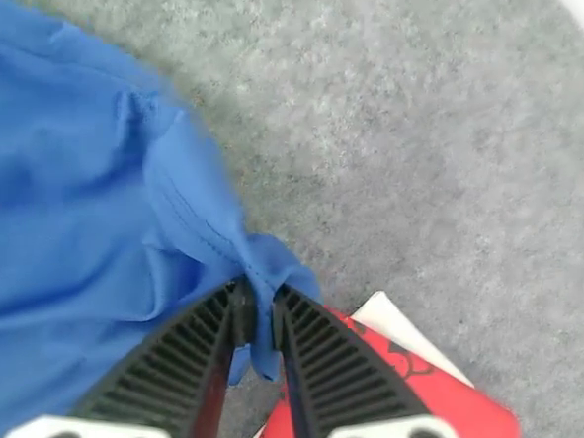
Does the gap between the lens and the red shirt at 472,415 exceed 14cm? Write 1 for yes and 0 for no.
1
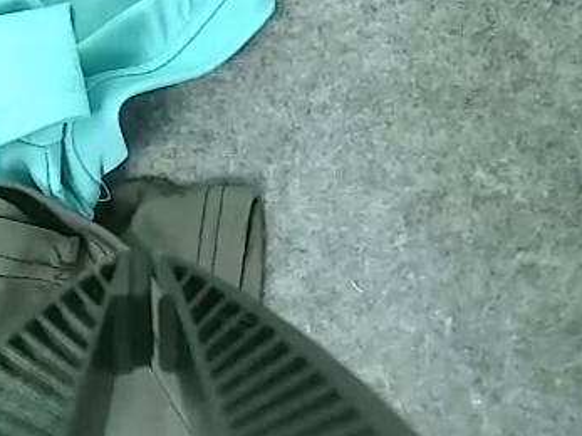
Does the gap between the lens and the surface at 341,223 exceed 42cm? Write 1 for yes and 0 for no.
0
